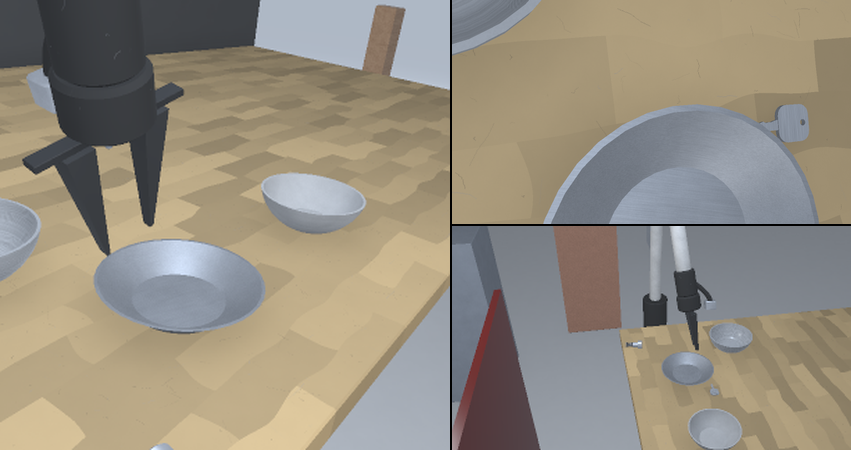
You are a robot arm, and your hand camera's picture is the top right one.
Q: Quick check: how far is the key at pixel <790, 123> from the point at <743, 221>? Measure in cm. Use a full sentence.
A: Going straight from the key at pixel <790, 123> to the point at <743, 221> covers 6.6cm.
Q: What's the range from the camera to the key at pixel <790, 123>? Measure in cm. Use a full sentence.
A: The distance between the lens and the key at pixel <790, 123> is 20.6cm.
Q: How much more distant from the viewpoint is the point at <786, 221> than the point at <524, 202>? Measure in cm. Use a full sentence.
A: The point at <786, 221> is farther from the camera than the point at <524, 202> by 2.9cm.
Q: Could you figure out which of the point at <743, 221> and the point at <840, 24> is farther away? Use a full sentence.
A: Between the point at <743, 221> and the point at <840, 24>, the more distant from the lens is the point at <840, 24>.
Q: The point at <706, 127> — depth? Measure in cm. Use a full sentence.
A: The estimated depth of the point at <706, 127> from the camera is 16.9cm.
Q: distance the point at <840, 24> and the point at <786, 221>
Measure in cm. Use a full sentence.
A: In the real scene, the point at <840, 24> and the point at <786, 221> are separated by 13.7cm, point to point.
